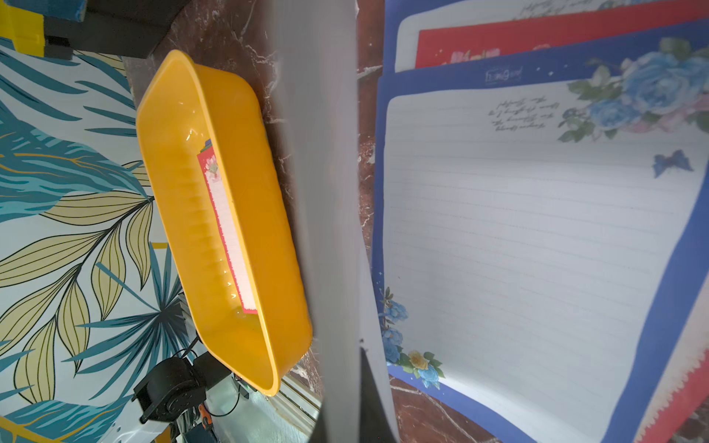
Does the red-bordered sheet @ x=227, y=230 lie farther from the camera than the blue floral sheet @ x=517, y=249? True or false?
True
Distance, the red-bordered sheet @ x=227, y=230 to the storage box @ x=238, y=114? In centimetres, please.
20.3 cm
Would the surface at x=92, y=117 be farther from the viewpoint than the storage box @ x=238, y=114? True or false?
True
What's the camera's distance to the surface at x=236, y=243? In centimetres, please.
38.4 cm
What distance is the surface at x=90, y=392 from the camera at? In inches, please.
23.5 in
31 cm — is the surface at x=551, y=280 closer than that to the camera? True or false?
True
